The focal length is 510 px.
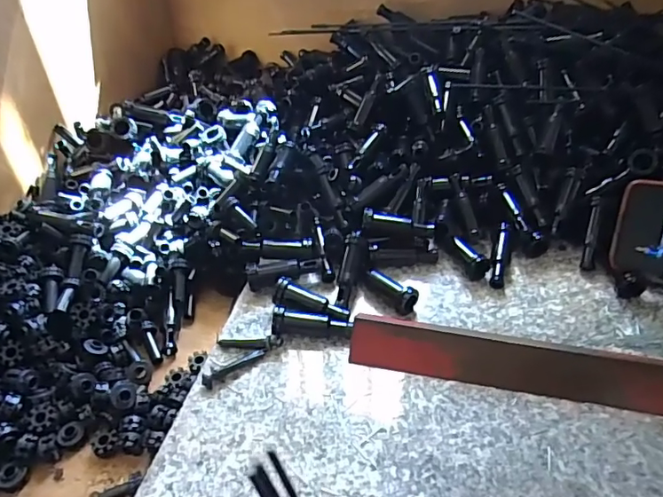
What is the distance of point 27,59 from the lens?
50.3 cm

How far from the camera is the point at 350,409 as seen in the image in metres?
0.37

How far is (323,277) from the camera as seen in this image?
0.46 metres

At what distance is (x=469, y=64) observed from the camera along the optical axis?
0.56m

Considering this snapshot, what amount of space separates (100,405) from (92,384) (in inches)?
0.79

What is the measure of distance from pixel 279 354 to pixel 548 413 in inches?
8.11

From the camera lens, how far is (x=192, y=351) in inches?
17.39

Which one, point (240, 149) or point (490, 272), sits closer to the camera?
point (490, 272)

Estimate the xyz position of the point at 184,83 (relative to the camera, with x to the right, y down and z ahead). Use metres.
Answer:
(-0.200, -0.224, 0.693)

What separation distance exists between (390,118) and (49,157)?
14.36 inches

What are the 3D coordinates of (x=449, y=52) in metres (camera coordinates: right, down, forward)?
(0.140, -0.231, 0.596)

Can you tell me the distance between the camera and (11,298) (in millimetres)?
406

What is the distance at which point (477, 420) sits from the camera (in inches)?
14.29

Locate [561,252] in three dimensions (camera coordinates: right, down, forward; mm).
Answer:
(224, 4, 490)

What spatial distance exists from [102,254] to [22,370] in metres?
0.11

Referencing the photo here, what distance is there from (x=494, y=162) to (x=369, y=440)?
0.30m

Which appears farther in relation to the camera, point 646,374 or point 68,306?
point 68,306

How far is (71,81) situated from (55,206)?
155mm

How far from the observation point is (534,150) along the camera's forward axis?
0.50 meters

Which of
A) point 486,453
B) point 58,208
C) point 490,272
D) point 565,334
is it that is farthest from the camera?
point 58,208

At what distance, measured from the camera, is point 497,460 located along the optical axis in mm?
342

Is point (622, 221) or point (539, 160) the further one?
point (539, 160)

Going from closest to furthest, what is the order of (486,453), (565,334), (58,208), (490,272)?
(486,453), (565,334), (490,272), (58,208)
